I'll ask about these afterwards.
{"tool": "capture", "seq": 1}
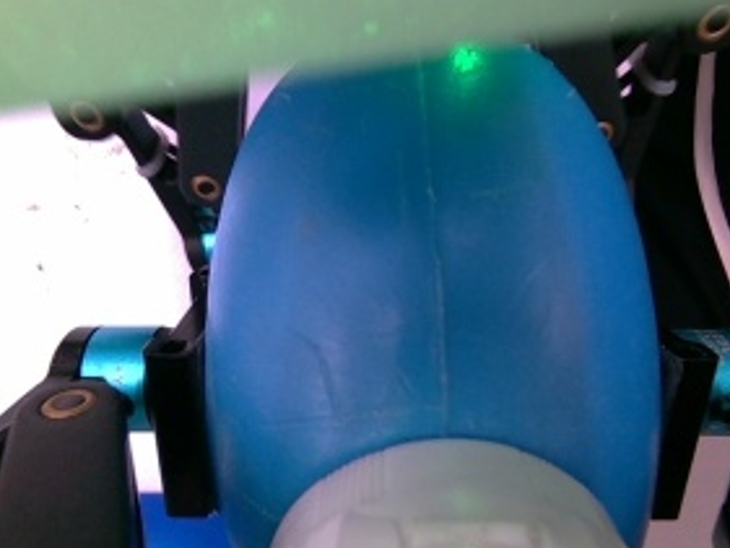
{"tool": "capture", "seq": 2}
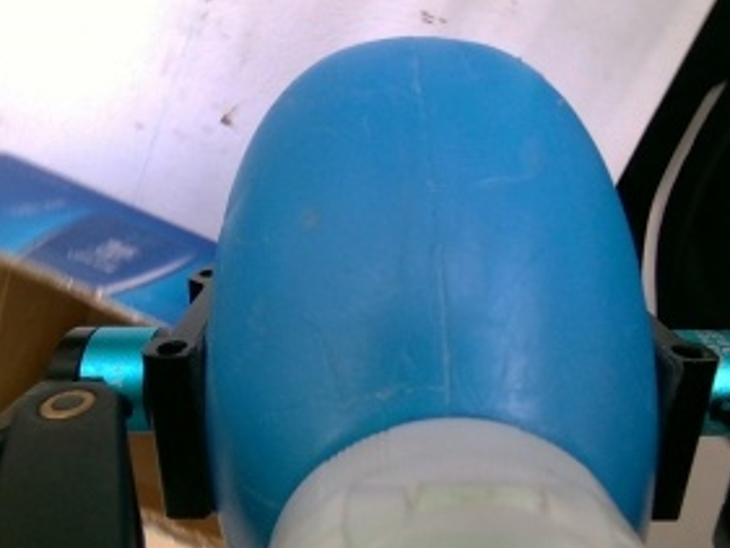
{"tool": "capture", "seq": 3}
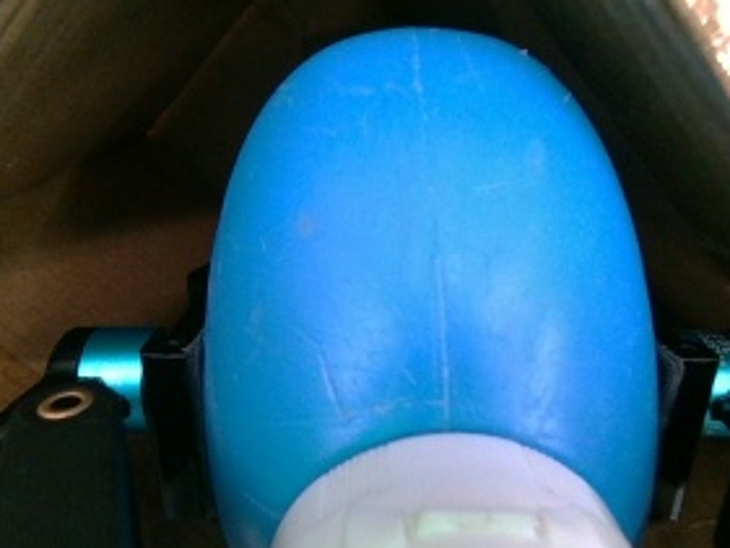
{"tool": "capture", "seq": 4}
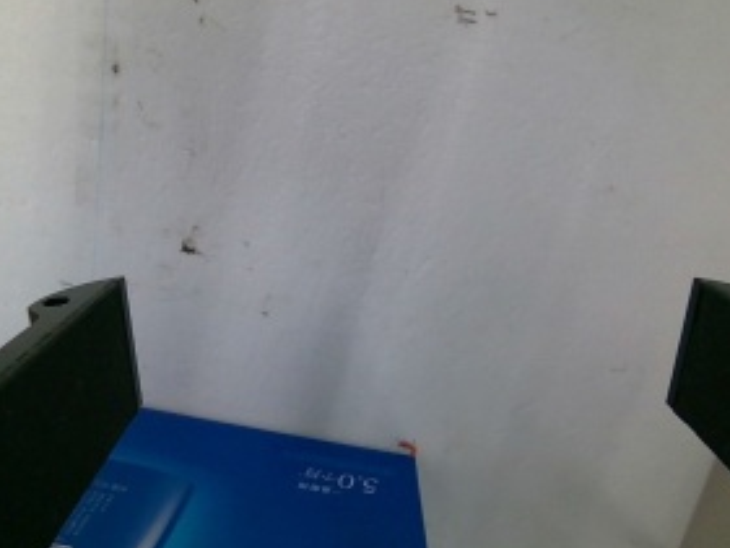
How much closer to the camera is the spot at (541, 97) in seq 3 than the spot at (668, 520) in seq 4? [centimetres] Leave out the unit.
20.2
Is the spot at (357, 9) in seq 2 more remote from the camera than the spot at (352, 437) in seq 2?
yes
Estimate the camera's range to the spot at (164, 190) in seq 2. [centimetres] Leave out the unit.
38.0
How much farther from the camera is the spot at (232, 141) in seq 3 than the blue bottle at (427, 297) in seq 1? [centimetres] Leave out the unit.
14.8
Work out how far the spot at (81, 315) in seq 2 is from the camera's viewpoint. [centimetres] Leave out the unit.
36.3
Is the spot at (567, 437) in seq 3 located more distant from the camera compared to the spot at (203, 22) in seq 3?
no
